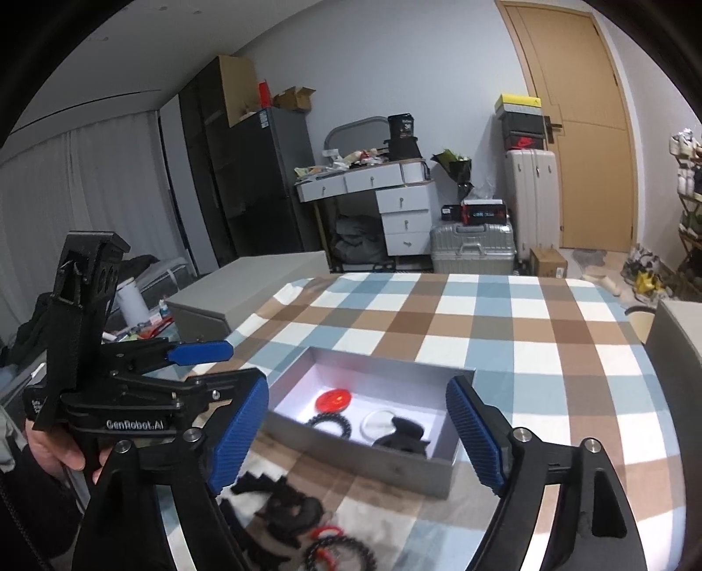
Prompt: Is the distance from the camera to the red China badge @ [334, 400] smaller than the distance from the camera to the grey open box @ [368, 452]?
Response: nope

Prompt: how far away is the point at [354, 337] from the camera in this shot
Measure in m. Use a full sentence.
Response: The camera is separated from the point at [354, 337] by 0.41 m.

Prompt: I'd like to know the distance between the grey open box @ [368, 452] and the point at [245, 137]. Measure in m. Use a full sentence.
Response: The actual distance between the grey open box @ [368, 452] and the point at [245, 137] is close to 2.35 m.

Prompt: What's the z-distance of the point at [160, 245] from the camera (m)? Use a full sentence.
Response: The point at [160, 245] has a depth from the camera of 2.69 m.

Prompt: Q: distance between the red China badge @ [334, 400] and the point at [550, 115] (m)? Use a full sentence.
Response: The real-world distance between the red China badge @ [334, 400] and the point at [550, 115] is approximately 2.25 m.

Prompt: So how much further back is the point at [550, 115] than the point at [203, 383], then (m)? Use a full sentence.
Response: With the point at [203, 383] set to zero depth, the point at [550, 115] sits at 1.08 m.

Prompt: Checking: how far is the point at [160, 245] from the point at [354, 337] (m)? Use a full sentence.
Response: The vector from the point at [160, 245] to the point at [354, 337] has a length of 3.49 m.

